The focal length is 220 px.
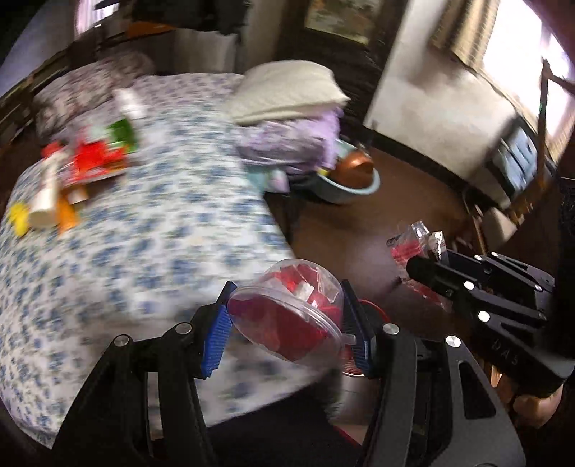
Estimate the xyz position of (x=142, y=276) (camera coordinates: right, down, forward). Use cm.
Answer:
(-13.3, 4.2, 16.8)

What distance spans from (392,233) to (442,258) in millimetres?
932

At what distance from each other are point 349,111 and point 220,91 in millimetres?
697

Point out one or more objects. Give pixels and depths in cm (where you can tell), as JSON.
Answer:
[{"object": "white paper cup", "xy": [43, 201]}, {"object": "copper pot", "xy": [355, 176], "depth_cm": 89.5}, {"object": "clear plastic cup", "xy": [288, 323]}, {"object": "white pillow", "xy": [288, 90], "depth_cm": 49.2}, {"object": "dark wooden floor", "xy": [359, 244], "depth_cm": 89.7}, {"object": "floral table", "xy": [126, 259], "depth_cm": 17.2}]

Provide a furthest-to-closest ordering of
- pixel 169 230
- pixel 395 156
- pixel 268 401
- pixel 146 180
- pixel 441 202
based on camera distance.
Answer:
pixel 395 156 → pixel 441 202 → pixel 146 180 → pixel 169 230 → pixel 268 401

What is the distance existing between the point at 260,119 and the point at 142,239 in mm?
445

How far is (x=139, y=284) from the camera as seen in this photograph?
0.536ft

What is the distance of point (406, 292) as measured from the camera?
800mm

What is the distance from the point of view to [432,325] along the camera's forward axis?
72.4cm

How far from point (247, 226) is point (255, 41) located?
4.602 ft

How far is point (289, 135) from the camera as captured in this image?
18.89 inches

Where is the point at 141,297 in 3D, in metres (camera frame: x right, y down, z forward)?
(-0.129, 0.059, 0.157)

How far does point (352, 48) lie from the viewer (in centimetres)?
80.8

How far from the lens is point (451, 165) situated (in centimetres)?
130.1

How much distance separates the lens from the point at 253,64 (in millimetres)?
1121

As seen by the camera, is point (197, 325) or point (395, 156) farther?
point (395, 156)

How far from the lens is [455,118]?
1036mm

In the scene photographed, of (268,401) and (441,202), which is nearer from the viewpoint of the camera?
(268,401)
